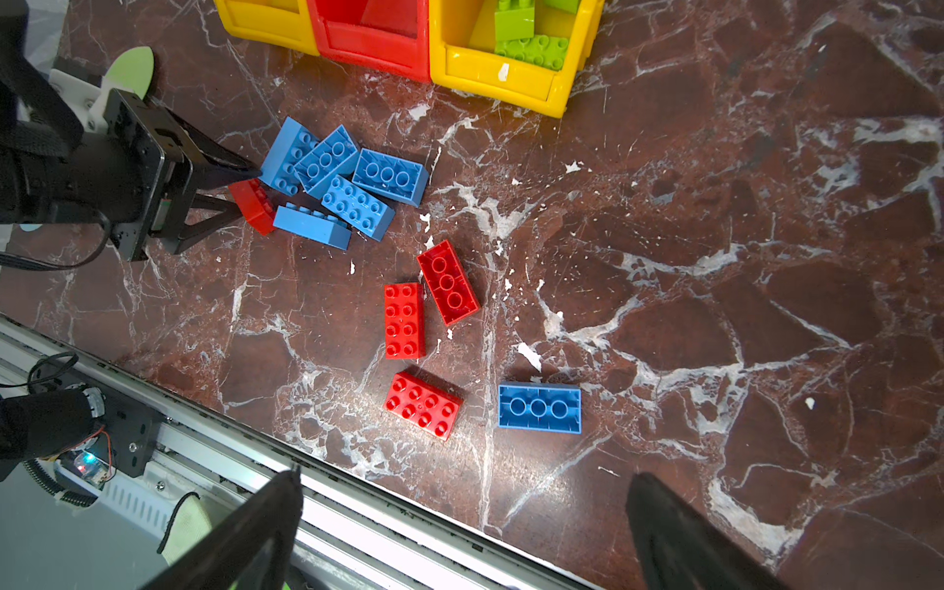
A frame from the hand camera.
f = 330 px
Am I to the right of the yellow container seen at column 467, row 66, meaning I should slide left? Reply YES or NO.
NO
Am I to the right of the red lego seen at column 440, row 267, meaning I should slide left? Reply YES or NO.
YES
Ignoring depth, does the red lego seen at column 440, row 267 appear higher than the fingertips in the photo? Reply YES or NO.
YES
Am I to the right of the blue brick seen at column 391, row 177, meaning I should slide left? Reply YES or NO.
YES
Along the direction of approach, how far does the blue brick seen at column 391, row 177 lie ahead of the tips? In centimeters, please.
27.1 centimeters
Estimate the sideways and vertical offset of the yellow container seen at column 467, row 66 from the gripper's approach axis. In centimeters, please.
1.0 centimeters right; 12.3 centimeters up
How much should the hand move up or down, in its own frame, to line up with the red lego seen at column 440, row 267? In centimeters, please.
2.4 centimeters down
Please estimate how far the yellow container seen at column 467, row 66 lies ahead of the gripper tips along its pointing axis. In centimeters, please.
26.4 centimeters
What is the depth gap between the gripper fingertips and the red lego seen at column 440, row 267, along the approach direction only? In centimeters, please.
21.7 centimeters
